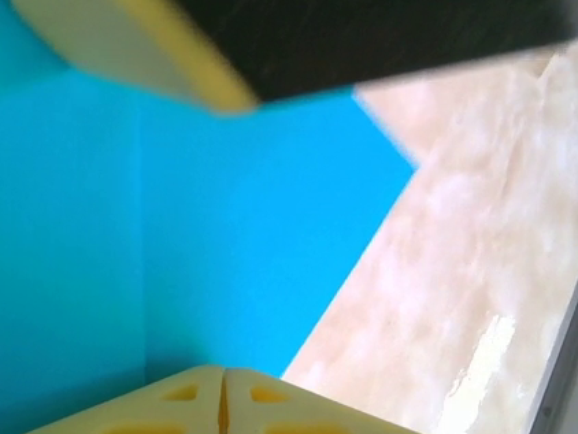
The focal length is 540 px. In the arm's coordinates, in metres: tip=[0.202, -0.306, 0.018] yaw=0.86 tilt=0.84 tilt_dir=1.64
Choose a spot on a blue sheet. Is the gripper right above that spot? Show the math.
Blue sheet: at (30, 238)
Going straight down, the gripper lands at: (210, 387)
Offset right in the image ≈ -0.033 m
Offset up in the image ≈ 0.027 m
Image right, in the arm's axes = (cos(yaw), sin(yaw)) = (cos(0.86), sin(0.86)) = (0.652, 0.758)
Image up, in the arm's axes = (-sin(yaw), cos(yaw)) = (-0.758, 0.652)
Move = offset right × image right + offset up × image up = -0.033 × (0.652, 0.758) + 0.027 × (-0.758, 0.652) = (-0.042, -0.007) m
New position = tip + move = (0.202, -0.306) + (-0.042, -0.007) = (0.160, -0.313) m
Length of the move = √((-0.042)² + (-0.007)²) = 0.043 m
Lined up (within 0.02 m)? 0.043 ≥ 0.02, so no
